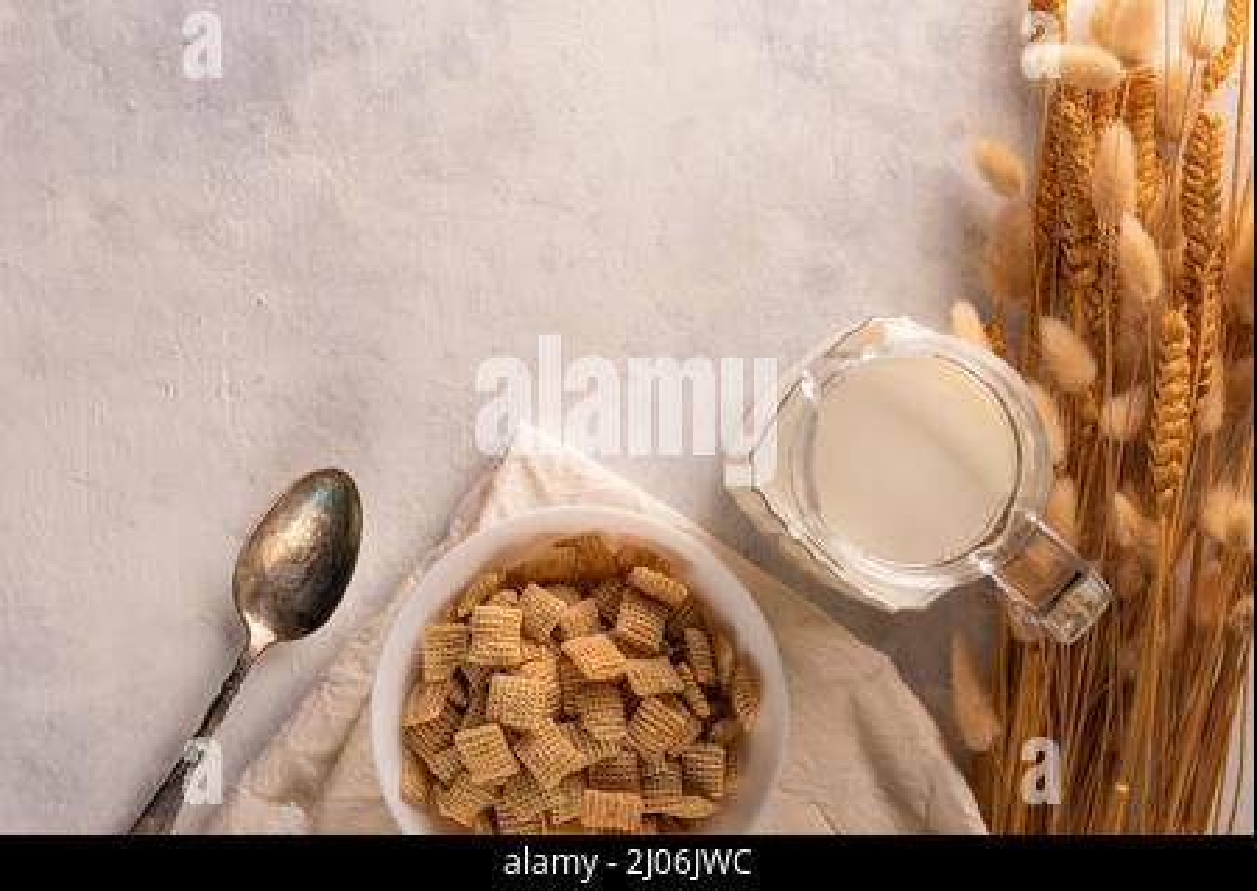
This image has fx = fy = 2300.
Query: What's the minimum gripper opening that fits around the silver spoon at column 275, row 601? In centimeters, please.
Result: 3.8 cm
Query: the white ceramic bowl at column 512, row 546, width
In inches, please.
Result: About 5.7 in across.
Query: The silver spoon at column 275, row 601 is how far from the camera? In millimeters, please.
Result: The depth is 863 mm.
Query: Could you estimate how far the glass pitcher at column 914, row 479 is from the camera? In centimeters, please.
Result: It's roughly 79.1 cm from the lens.
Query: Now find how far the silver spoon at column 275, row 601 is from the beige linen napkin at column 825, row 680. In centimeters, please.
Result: They're about 21.0 cm apart.
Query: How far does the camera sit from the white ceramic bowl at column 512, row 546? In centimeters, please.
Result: Roughly 84.2 cm from the viewpoint.
